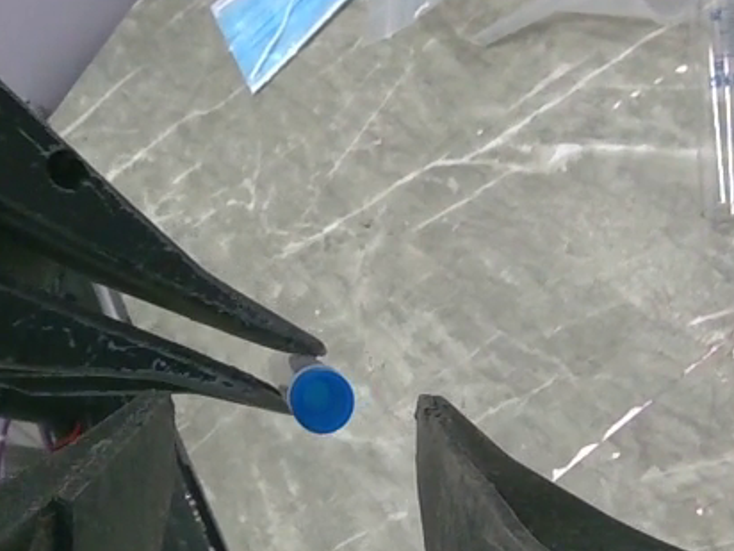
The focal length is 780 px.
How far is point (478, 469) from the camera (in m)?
0.10
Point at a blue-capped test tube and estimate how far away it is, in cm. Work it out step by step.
Location: (310, 382)
Edges: (288, 404), (340, 373)
Size in pixels = √((340 - 288)² + (404 - 373)²) = 61 px
Actual size ≈ 1.2 cm
Depth = focal length · actual size / size in pixels = 780 · 1.2 / 61 = 15.3 cm
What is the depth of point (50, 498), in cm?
9.0
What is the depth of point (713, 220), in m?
0.31
